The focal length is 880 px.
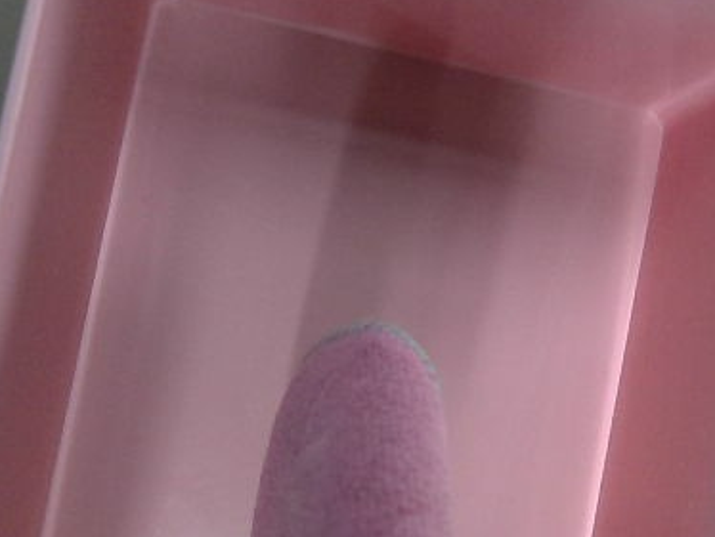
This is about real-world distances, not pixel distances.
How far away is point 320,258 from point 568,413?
12.5 cm

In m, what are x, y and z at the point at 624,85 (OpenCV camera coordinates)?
(0.112, -0.077, 0.371)

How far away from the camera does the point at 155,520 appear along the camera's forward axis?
0.357 m

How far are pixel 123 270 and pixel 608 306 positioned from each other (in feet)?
0.668

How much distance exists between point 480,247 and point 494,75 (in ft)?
0.245

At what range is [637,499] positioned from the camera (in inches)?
13.24

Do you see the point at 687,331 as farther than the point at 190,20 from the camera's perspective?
No

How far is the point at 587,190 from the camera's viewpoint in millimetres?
382

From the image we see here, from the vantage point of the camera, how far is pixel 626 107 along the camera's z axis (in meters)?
0.387

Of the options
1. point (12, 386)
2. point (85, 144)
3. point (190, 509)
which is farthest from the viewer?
point (190, 509)

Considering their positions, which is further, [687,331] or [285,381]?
[285,381]

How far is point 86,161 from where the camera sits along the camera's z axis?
1.094 ft

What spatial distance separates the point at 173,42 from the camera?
0.375 metres

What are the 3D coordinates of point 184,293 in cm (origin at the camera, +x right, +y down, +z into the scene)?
(-6.9, 1.0, 36.7)

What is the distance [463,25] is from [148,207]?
145 mm

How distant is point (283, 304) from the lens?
36.8 centimetres

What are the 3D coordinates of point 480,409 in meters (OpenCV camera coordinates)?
(0.052, 0.060, 0.369)

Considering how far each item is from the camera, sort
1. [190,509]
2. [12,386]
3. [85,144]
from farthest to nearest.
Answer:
[190,509] > [85,144] > [12,386]

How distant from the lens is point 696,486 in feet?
0.976

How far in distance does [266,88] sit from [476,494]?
190 mm

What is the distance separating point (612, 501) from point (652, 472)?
0.034 metres

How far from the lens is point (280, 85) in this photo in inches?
14.83

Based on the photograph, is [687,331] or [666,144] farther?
[666,144]
